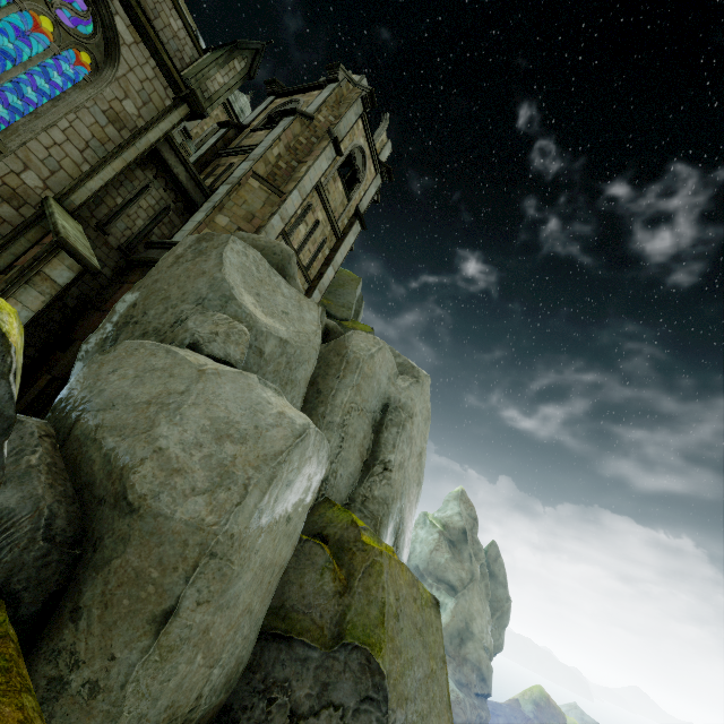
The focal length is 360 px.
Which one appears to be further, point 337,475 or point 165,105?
point 165,105

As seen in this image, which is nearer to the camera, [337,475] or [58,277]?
[58,277]

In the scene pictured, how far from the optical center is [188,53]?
15578 mm

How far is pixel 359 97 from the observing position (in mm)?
19094

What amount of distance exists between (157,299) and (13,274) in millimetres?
2585

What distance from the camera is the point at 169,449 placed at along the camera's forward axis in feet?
16.8

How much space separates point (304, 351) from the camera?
10.4 metres

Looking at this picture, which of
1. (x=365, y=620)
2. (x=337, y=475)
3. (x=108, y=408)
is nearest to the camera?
(x=108, y=408)

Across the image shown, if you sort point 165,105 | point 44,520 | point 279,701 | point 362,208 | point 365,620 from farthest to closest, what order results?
point 362,208 > point 165,105 > point 365,620 > point 279,701 > point 44,520

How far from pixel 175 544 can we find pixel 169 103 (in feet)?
47.2

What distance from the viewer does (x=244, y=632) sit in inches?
228

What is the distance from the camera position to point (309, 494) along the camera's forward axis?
279 inches

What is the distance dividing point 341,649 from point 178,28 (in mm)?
22190

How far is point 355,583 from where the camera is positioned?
792 centimetres

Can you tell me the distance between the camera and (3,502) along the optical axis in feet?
15.2

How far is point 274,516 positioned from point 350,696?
13.2ft

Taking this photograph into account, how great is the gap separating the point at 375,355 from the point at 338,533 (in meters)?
6.15

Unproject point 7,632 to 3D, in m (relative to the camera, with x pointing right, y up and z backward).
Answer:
(-3.57, -2.73, -3.64)

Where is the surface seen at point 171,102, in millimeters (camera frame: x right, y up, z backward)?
(-6611, 9004, -12555)

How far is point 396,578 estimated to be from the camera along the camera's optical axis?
8.55 meters

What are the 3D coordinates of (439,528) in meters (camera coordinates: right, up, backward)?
(12.16, -26.19, -56.81)

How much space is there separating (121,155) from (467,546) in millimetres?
59828

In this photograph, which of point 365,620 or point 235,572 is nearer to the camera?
point 235,572
